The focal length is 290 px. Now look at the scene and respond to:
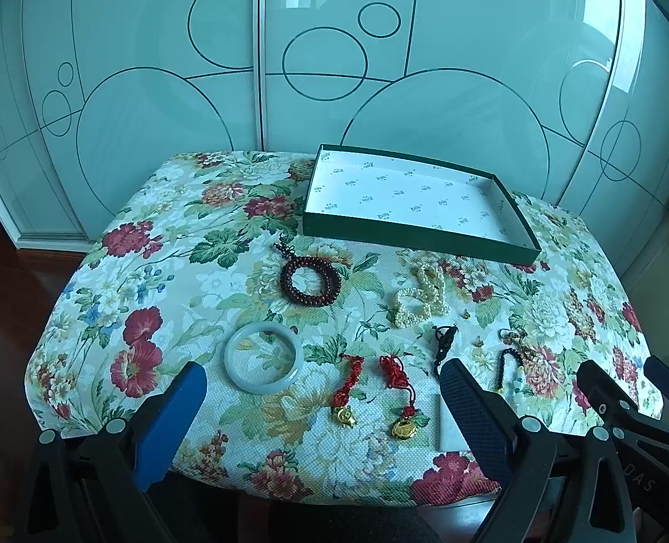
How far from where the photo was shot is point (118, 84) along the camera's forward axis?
405 millimetres

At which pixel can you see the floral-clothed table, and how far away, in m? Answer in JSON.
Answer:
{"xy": [169, 261], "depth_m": 0.312}

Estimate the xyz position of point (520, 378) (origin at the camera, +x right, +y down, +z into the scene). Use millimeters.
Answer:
(192, 107, 237)

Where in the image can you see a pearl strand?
(419, 296)

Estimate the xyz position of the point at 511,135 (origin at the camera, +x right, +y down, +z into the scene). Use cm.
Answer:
(37.3, -28.8, 47.5)

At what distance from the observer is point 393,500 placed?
17.4 centimetres

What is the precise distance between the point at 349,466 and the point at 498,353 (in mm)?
190

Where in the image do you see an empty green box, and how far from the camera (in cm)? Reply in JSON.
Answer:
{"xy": [419, 240], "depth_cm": 34.3}

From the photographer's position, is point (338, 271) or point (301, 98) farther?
point (301, 98)

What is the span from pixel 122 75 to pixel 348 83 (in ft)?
1.628

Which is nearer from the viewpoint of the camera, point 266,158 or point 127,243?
point 127,243

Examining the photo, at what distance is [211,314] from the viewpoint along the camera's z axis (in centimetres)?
26.9

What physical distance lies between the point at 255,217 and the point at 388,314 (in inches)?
8.48

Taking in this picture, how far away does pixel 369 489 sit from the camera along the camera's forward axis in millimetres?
175

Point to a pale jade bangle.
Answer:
(265,358)

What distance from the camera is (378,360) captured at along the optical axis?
25.2 centimetres

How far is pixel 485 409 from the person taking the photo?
0.075 meters

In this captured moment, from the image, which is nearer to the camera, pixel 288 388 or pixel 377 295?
pixel 288 388

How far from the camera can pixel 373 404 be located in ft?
0.733

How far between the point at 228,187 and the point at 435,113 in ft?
1.327

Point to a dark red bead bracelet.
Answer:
(311, 277)

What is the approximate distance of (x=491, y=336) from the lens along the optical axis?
0.905 ft
